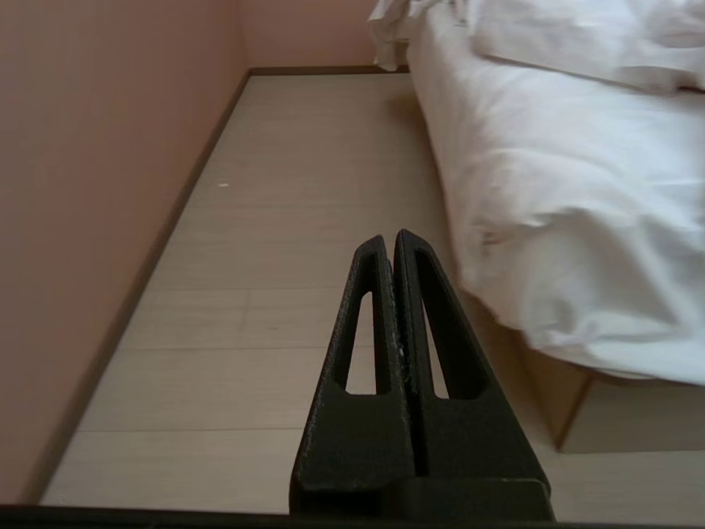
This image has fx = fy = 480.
camera proximity point 11,143 vs point 156,84:
point 11,143
nearer of the pale plank floor located at 288,220 and point 62,284:
point 62,284
spatial distance the pale plank floor located at 288,220 to point 161,159 (centimetres):
38
